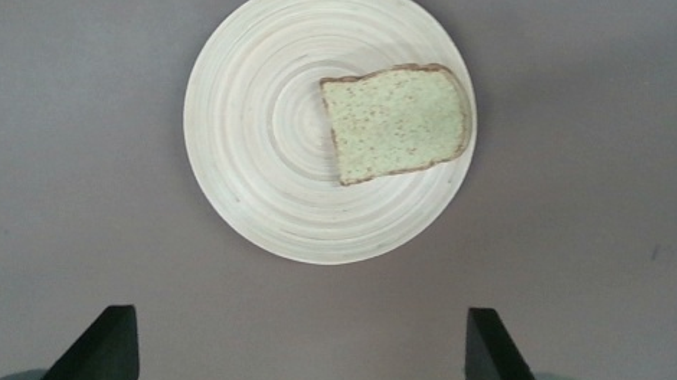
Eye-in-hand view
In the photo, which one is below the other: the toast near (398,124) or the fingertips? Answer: the fingertips
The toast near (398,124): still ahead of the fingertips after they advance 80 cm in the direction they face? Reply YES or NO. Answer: NO
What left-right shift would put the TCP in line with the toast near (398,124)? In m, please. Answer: right 0.073 m
